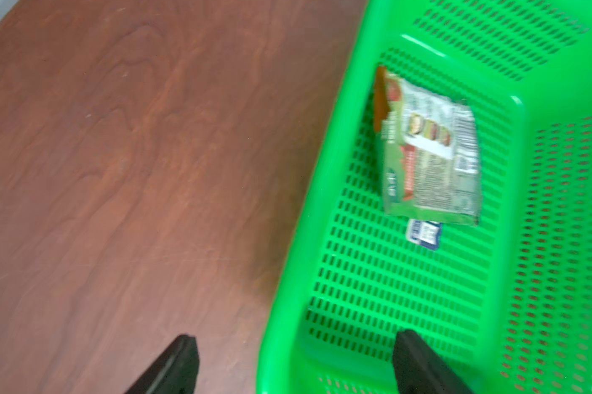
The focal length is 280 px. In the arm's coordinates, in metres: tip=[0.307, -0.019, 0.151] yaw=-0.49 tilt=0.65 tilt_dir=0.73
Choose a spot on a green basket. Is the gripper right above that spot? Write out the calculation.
Green basket: pixel (530, 300)
Going straight down, the gripper lands at: (275, 301)
Gap right in the image: about 0.242 m
Gap up in the image: about -0.029 m
Image right, in the arm's axes = (cos(yaw), sin(yaw)) = (cos(-0.49), sin(-0.49)) = (0.882, -0.471)
Image up, in the arm's axes = (-sin(yaw), cos(yaw)) = (0.471, 0.882)
Move = gap right * image right + gap up * image up = 0.242 * (0.882, -0.471) + (-0.029) * (0.471, 0.882) = (0.200, -0.140) m
Target = tip + move = (0.307, -0.019) + (0.200, -0.140) = (0.507, -0.159) m
Length of the move = sqrt(0.200^2 + (-0.140)^2) = 0.244 m
Lined up (within 0.02 m)? 0.244 >= 0.02, so no
